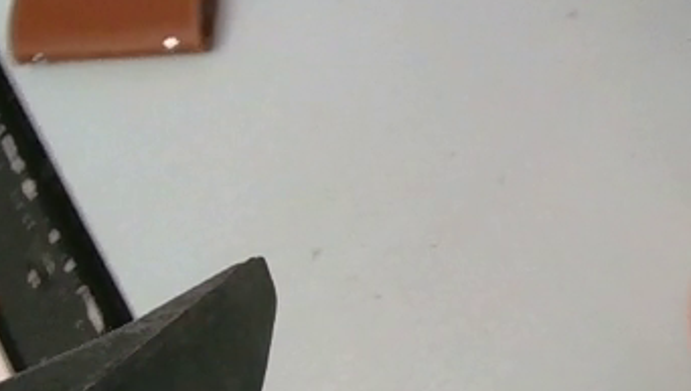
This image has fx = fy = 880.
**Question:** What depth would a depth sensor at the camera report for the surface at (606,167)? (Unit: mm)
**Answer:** About 372 millimetres.

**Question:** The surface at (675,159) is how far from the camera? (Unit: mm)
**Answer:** About 362 millimetres.

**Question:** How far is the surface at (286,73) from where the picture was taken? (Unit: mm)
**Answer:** About 439 millimetres.

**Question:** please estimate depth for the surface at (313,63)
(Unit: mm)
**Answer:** About 435 millimetres.

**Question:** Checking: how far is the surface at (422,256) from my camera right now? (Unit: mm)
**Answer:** About 391 millimetres.

